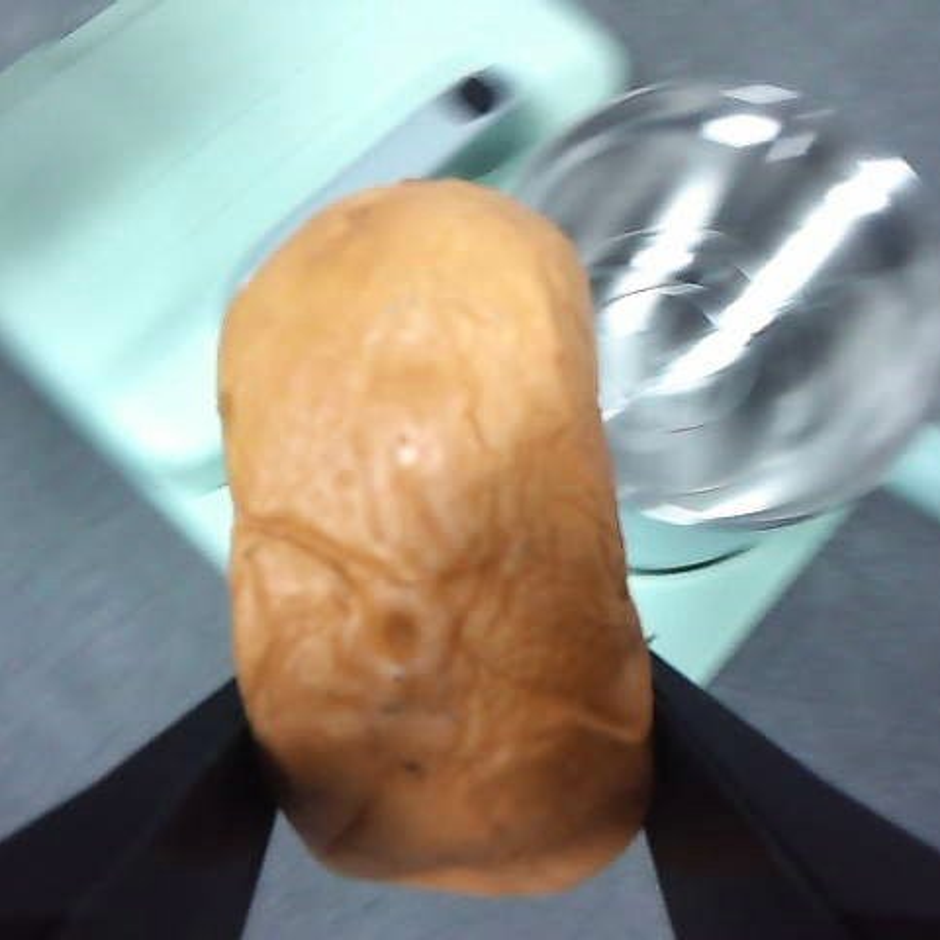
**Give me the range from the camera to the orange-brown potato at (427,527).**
Depth: 9.3 cm.

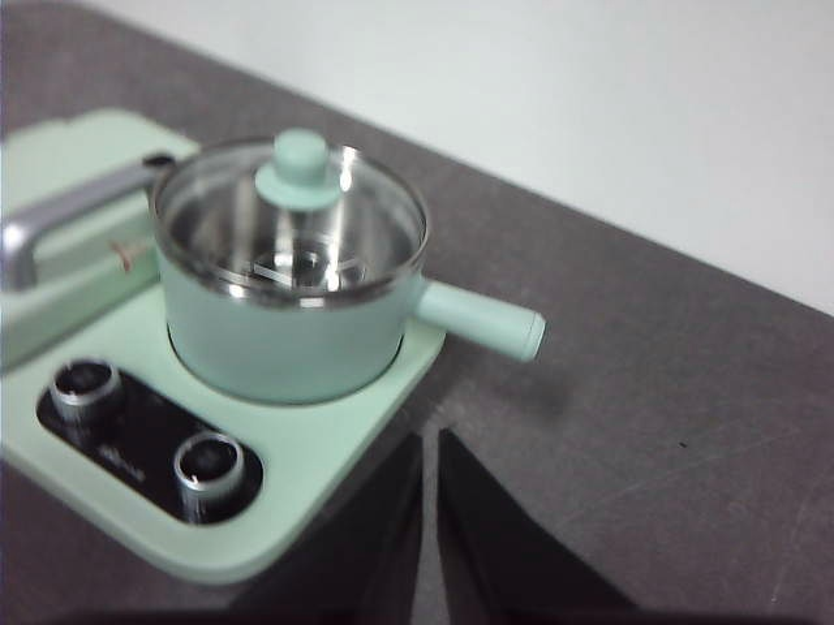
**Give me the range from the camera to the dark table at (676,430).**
Depth: 47.6 cm.

